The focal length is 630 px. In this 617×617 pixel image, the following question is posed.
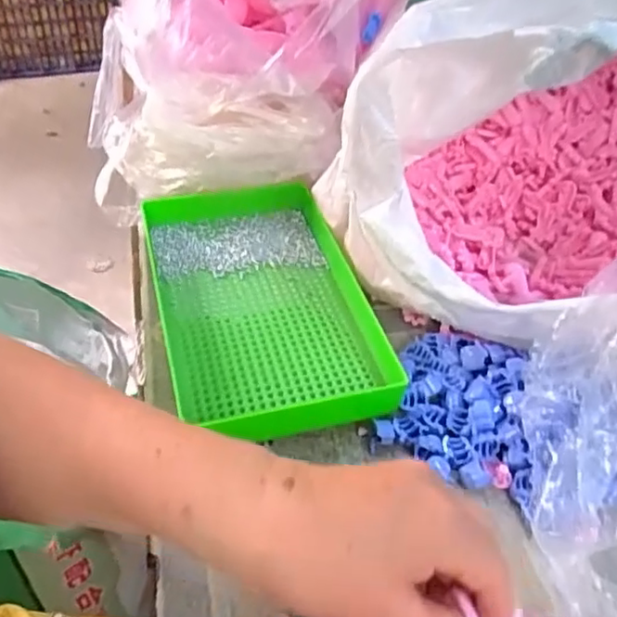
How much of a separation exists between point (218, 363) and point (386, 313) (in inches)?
5.80

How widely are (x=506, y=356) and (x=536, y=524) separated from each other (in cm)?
12.5

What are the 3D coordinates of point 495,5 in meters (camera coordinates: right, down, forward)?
(0.135, -0.219, 0.452)

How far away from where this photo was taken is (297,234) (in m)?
0.550

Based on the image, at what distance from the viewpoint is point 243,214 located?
565mm

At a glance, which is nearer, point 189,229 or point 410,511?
point 410,511

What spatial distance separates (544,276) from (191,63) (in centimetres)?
38.5

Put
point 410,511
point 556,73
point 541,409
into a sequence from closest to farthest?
1. point 410,511
2. point 541,409
3. point 556,73

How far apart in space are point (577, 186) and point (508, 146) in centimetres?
7.2

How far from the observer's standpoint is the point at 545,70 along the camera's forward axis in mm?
432

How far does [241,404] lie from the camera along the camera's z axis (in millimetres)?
426

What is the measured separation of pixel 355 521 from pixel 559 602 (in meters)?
0.160

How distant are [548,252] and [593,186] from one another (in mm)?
81

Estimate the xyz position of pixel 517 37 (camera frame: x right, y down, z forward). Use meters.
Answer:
(0.144, -0.187, 0.431)

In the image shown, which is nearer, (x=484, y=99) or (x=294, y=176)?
(x=484, y=99)

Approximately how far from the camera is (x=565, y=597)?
341 mm

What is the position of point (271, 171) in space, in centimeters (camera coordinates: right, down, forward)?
(-3.2, -11.8, 53.9)

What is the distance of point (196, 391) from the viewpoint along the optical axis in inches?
17.06

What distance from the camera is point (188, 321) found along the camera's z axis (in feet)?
1.555

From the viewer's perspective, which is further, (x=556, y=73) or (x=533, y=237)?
(x=533, y=237)

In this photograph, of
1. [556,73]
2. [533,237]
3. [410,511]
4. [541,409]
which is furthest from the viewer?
[533,237]

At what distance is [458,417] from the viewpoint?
16.43 inches

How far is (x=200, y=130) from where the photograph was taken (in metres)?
0.543
